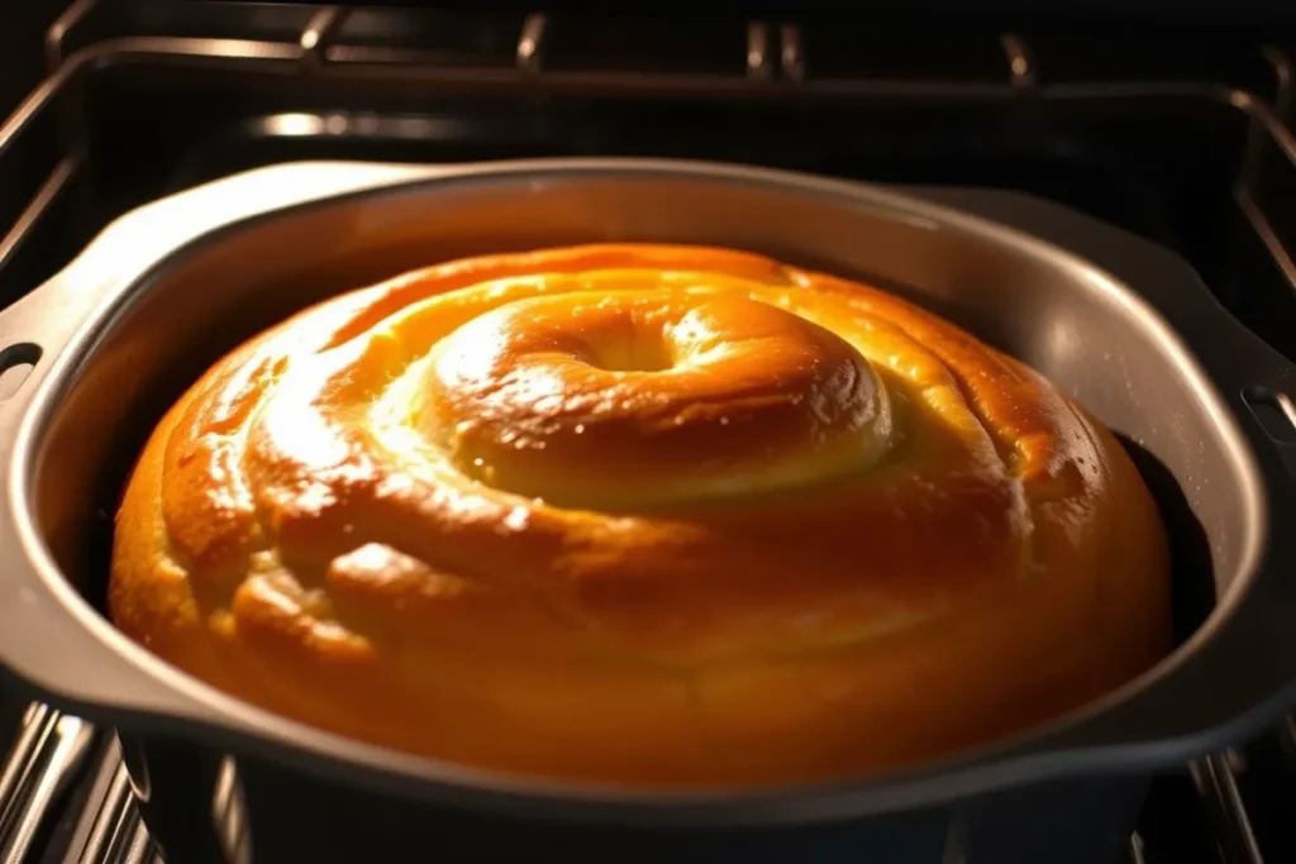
Looking through the camera, the golden brown cake @ <638, 525> is about 18 in away.
Of the spot at pixel <682, 663> and the spot at pixel <1000, 410>, the camera is farther from the spot at pixel <1000, 410>.
The distance from the camera to the spot at pixel <327, 715> is 17 in.
As the crow flies, the spot at pixel <682, 663> to the spot at pixel <1000, 410> is 5 in.
The spot at pixel <796, 391> sits 19 in from the camera.
The 3D distance between the spot at pixel <796, 391> and the golden brown cake @ <638, 525> comes to 2 in.
